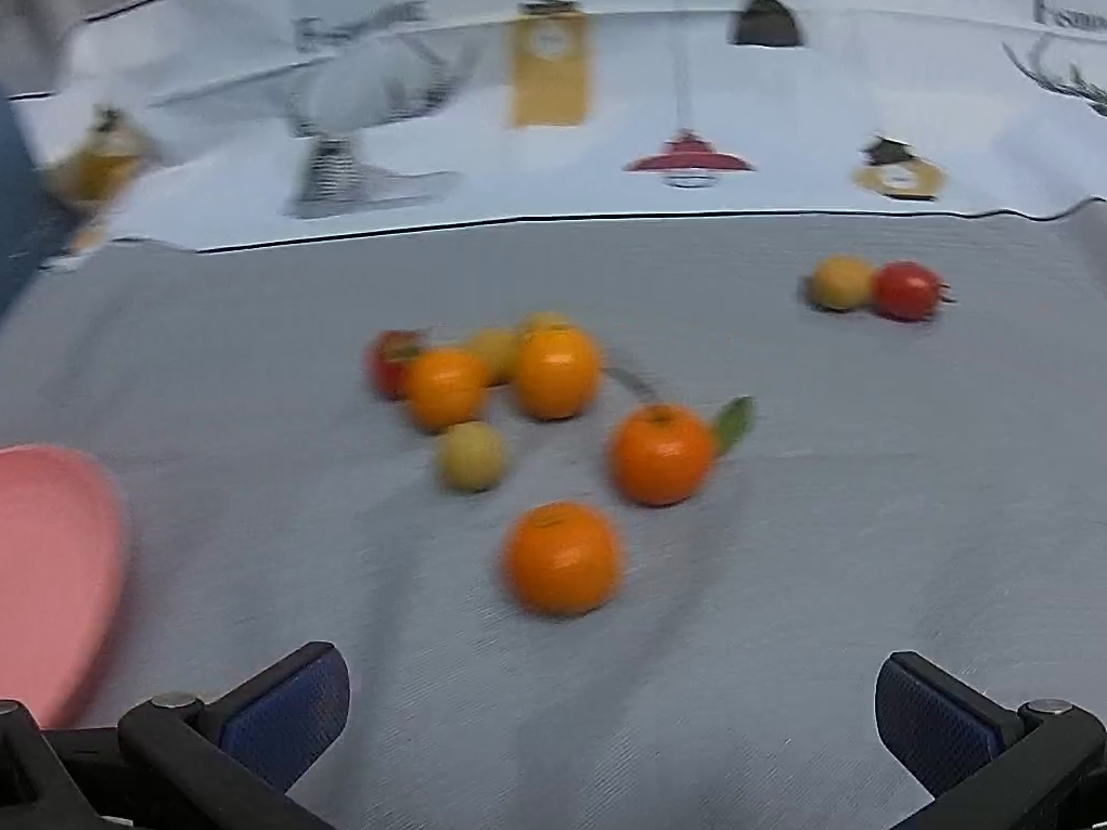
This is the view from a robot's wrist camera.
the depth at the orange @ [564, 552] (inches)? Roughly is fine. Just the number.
10
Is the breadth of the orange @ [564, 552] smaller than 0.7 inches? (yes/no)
No
